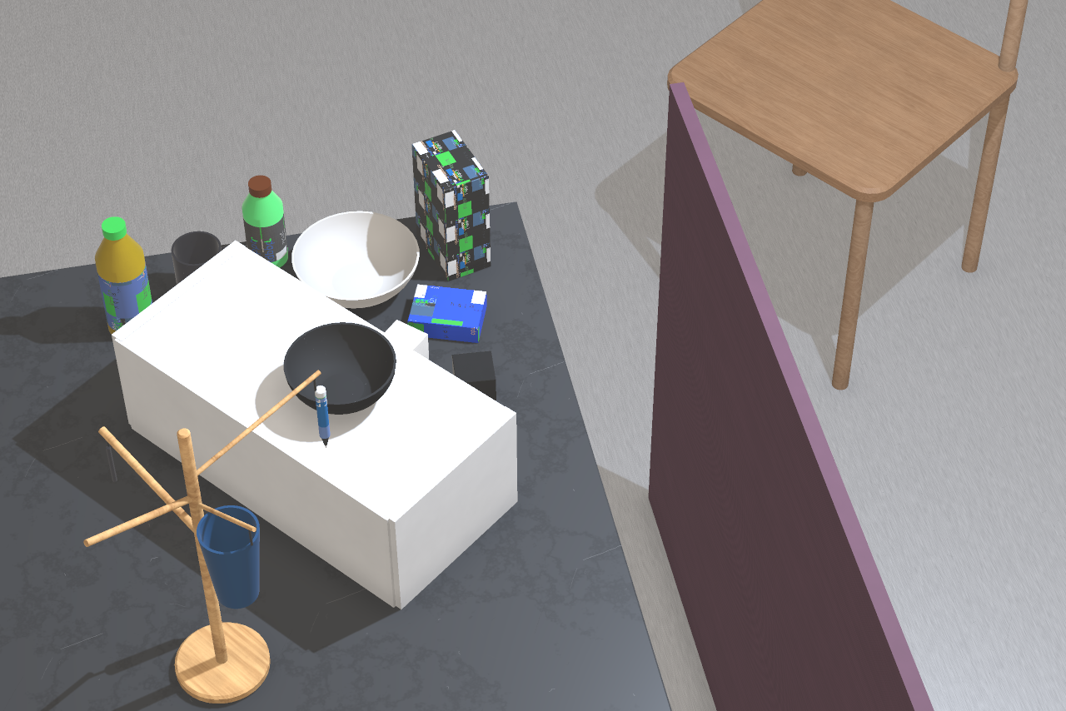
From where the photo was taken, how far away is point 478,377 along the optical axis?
2918 mm

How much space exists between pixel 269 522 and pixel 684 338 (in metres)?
0.750

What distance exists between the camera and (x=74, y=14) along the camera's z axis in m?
4.631

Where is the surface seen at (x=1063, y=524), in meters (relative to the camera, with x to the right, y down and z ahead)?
(0.852, 0.272, 3.726)

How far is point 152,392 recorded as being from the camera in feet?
9.271

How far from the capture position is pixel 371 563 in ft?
8.875

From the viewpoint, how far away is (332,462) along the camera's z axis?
2.675 meters

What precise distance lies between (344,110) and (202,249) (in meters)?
1.391

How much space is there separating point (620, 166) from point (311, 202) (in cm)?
57.8

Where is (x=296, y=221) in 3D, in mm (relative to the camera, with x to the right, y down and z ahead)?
(-430, -244, 4218)

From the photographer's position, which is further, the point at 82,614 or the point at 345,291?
the point at 345,291

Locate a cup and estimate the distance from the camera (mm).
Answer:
[231, 555], 2407 mm

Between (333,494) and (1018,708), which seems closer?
(333,494)

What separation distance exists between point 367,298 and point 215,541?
0.620m

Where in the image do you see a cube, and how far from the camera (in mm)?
(476, 371), 2925 mm

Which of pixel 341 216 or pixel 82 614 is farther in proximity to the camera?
pixel 341 216

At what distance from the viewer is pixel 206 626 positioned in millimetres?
2699

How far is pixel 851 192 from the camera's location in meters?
3.610

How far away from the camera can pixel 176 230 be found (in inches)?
165.45
